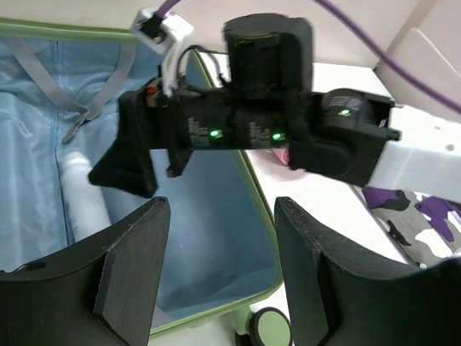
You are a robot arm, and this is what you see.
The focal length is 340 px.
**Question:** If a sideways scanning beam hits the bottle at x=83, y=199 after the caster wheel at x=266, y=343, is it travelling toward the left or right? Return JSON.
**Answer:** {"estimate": "left"}

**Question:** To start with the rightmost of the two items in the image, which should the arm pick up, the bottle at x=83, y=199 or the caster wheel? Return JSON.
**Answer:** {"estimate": "the caster wheel"}

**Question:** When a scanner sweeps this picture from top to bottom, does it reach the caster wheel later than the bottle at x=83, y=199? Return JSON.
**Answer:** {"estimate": "yes"}

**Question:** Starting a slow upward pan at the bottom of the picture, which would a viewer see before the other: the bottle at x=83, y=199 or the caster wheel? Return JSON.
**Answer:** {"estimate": "the caster wheel"}

